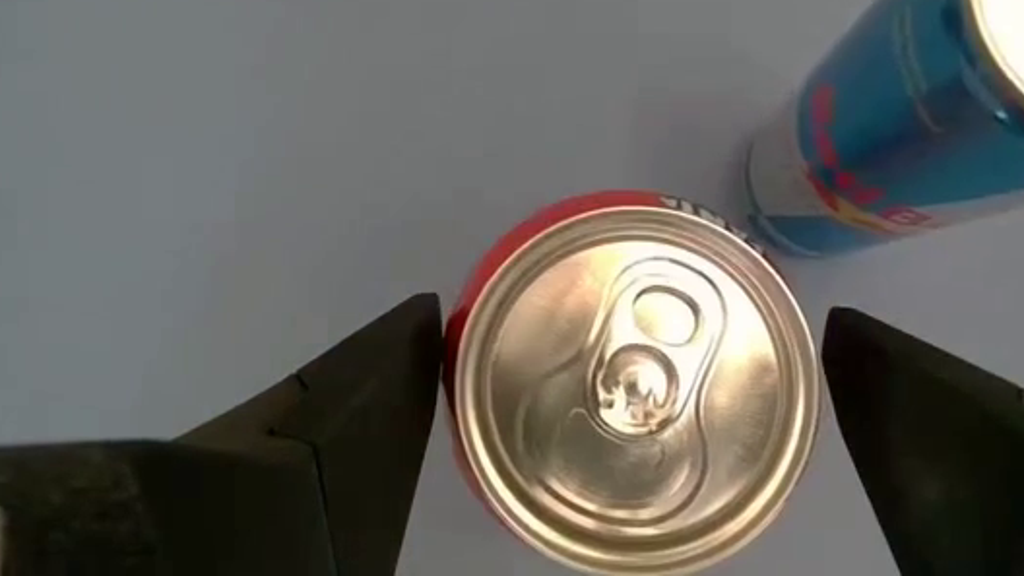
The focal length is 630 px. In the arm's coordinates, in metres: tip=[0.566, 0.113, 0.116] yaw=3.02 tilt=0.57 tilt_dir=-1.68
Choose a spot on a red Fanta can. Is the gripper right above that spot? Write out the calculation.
Red Fanta can: at (627, 377)
Going straight down, the gripper lands at: (640, 337)
Offset right in the picture ≈ -0.003 m
Offset up in the picture ≈ -0.006 m
Picture right, in the arm's axes = (cos(yaw), sin(yaw)) = (cos(3.02), sin(3.02)) = (-0.993, 0.121)
Picture up, in the arm's axes = (-sin(yaw), cos(yaw)) = (-0.121, -0.993)
Move = offset right * picture right + offset up * picture up = -0.003 * (-0.993, 0.121) + (-0.006) * (-0.121, -0.993) = (0.004, 0.006) m
Target = tip + move = (0.566, 0.113) + (0.004, 0.006) = (0.570, 0.119) m
Length of the move = sqrt(0.004^2 + 0.006^2) = 0.007 m
Lined up (within 0.02 m)? 0.007 < 0.02, so yes
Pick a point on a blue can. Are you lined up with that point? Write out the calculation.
Blue can: at (1013, 43)
Going straight down, the gripper lands at: (640, 337)
Offset right in the picture ≈ 0.057 m
Offset up in the picture ≈ 0.045 m
Picture right, in the arm's axes = (cos(yaw), sin(yaw)) = (cos(3.02), sin(3.02)) = (-0.993, 0.121)
Picture up, in the arm's axes = (-sin(yaw), cos(yaw)) = (-0.121, -0.993)
Move = offset right * picture right + offset up * picture up = 0.057 * (-0.993, 0.121) + 0.045 * (-0.121, -0.993) = (-0.062, -0.038) m
Target = tip + move = (0.566, 0.113) + (-0.062, -0.038) = (0.504, 0.075) m
Length of the move = sqrt((-0.062)^2 + (-0.038)^2) = 0.073 m
Lined up (within 0.02 m)? 0.073 >= 0.02, so no
